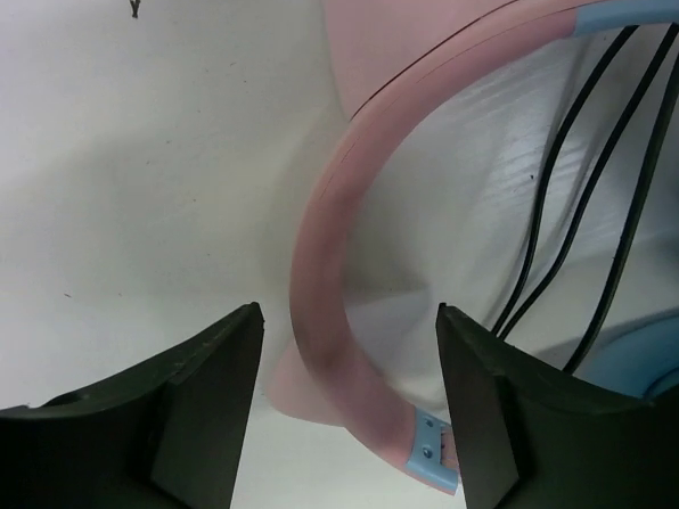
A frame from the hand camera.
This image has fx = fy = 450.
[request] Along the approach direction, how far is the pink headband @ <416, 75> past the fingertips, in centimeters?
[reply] 1.7 centimeters
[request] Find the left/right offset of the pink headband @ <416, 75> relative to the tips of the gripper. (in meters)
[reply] right: 0.018 meters
